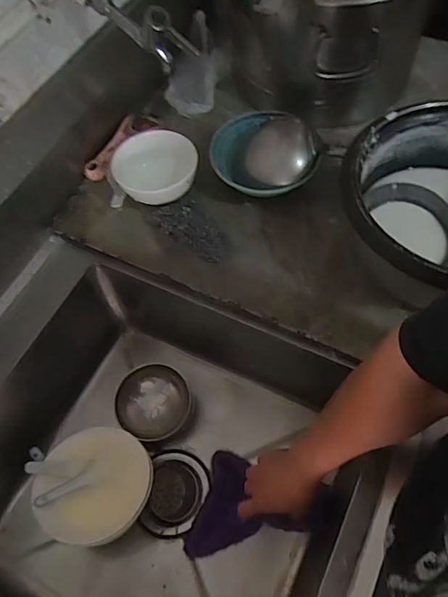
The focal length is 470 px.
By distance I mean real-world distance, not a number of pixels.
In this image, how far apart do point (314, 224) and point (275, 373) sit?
0.218m

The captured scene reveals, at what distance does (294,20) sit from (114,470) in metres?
0.624

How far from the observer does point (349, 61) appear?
61.6 cm

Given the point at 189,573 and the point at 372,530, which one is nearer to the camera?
the point at 372,530

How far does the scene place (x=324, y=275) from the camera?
589mm

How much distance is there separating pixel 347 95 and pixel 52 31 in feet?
1.313

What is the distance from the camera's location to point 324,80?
2.090 feet

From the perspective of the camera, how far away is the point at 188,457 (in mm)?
698

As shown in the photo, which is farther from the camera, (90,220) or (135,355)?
(135,355)

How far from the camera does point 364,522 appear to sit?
0.467 meters

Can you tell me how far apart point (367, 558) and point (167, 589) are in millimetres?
302

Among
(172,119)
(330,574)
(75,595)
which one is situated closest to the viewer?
(330,574)

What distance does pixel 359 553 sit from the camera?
45.4cm

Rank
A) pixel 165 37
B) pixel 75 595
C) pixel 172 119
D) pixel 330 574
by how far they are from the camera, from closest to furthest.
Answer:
pixel 330 574, pixel 165 37, pixel 75 595, pixel 172 119

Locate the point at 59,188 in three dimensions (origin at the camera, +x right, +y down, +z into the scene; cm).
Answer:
(-23.1, -15.5, 66.3)

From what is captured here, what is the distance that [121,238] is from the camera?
628 millimetres

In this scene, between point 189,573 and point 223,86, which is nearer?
point 189,573

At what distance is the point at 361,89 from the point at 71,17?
1.337ft

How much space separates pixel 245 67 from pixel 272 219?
248mm

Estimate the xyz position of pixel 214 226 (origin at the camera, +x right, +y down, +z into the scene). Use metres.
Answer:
(-0.013, -0.094, 0.614)

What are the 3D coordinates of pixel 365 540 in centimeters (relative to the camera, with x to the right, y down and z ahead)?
(13.8, 23.6, 45.7)

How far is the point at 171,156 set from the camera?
0.665 m

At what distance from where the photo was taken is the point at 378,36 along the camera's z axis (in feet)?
1.949
